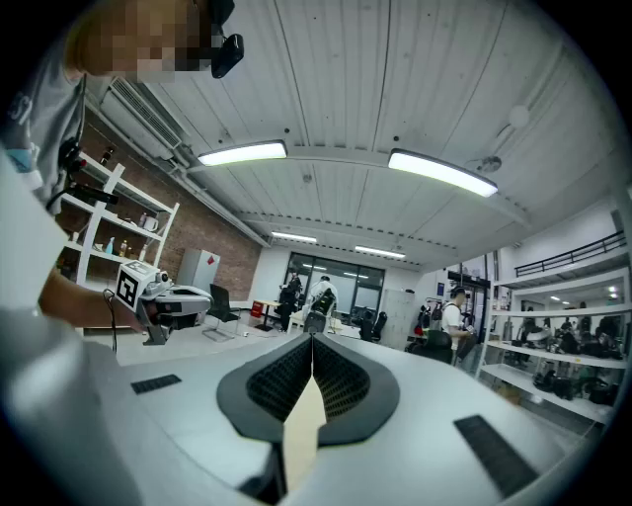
Input: How far is the spot at pixel (197, 334) away from the spot at pixel (349, 251)? Report lengths in metres. Roughly is fine. Number only.
Output: 4.6
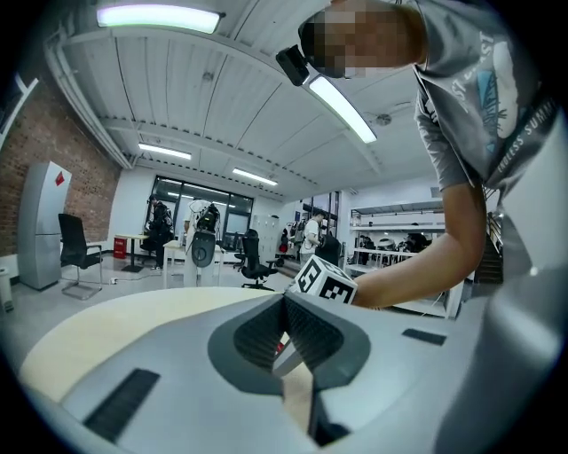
Input: How far is the spot at pixel (323, 246) away from the spot at pixel (270, 278)? Report lengths in metres. Roughly is fine. Number only.
Output: 1.9
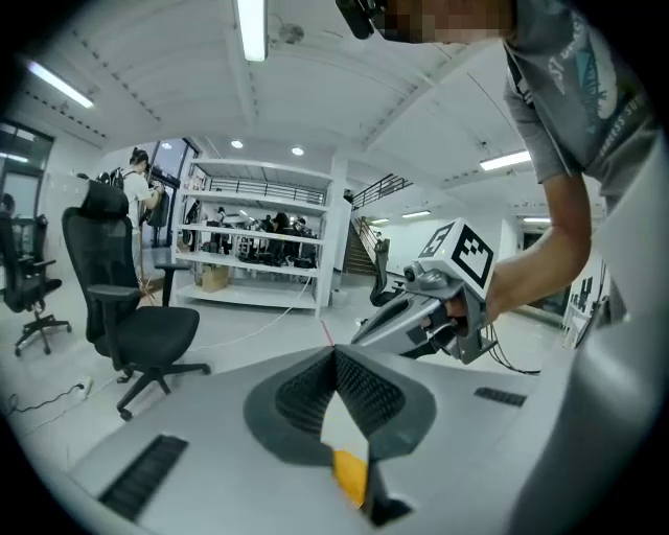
Input: How far is the spot at pixel (211, 361) away from the spot at pixel (390, 342)? Report lengths in metres. Roughly is fine. Number only.
Output: 1.4
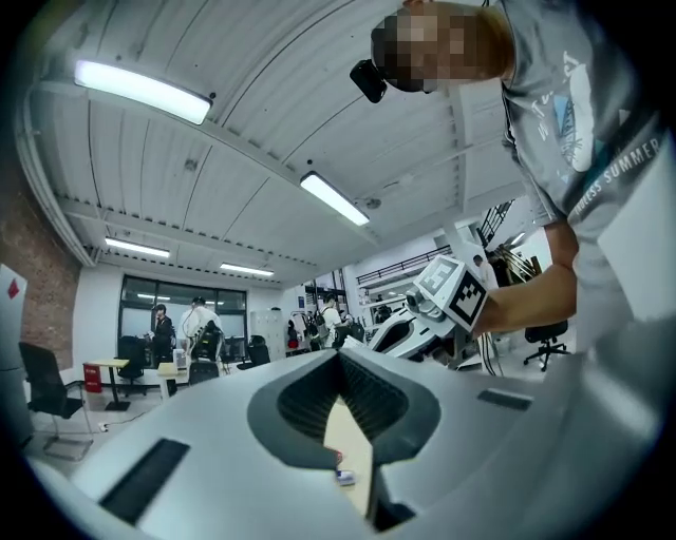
Input: How far is the spot at pixel (248, 204) away from the spot at pixel (237, 235)? Report lengths in metres. Roughly is fine. Number only.
Output: 0.9
